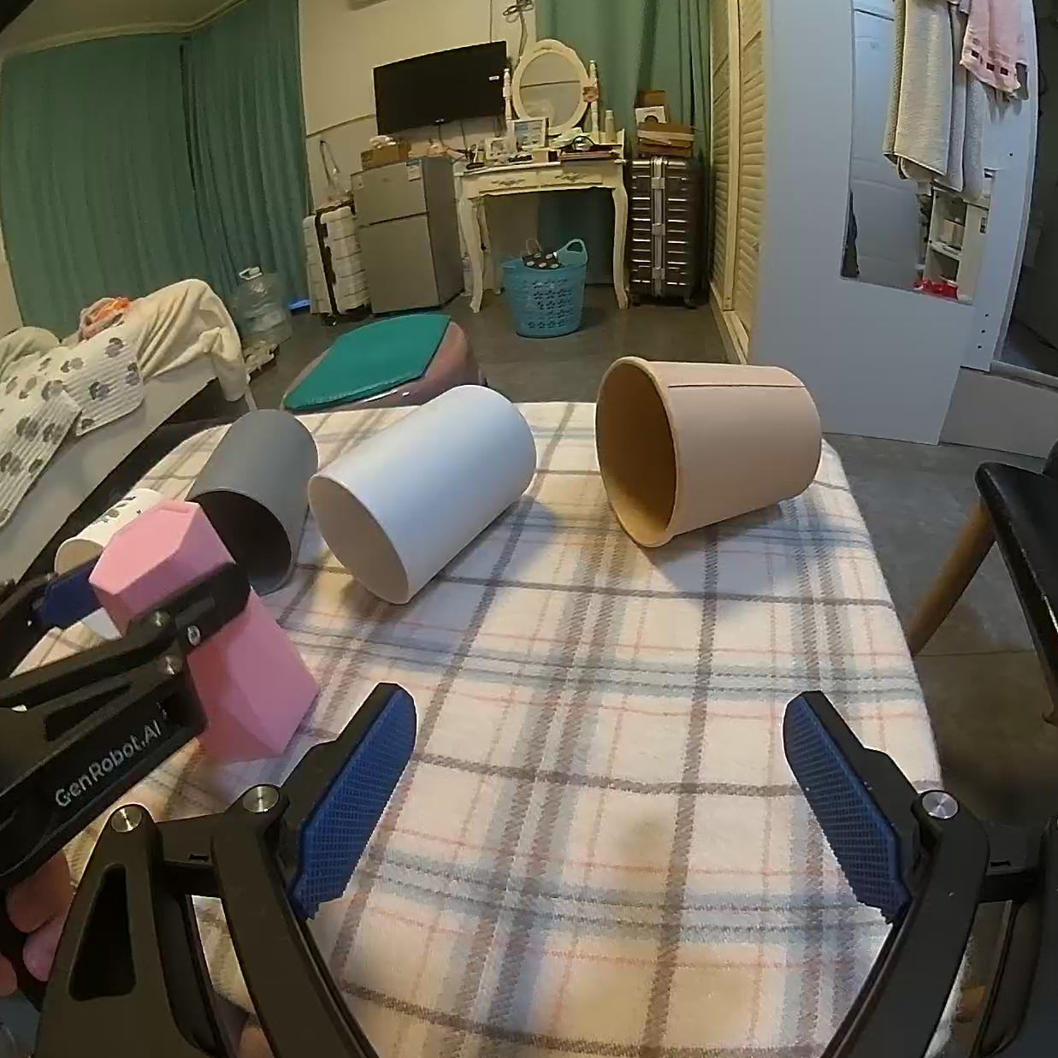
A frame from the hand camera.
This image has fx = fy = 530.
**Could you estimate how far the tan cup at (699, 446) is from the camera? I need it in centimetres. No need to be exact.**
Around 21 centimetres.

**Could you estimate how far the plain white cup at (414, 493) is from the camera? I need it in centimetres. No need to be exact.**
Around 21 centimetres.

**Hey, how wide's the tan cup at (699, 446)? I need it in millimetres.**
Around 74 millimetres.

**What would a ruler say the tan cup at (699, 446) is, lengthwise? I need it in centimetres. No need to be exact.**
Around 12 centimetres.

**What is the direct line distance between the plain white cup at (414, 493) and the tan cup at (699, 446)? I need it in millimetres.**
Around 118 millimetres.

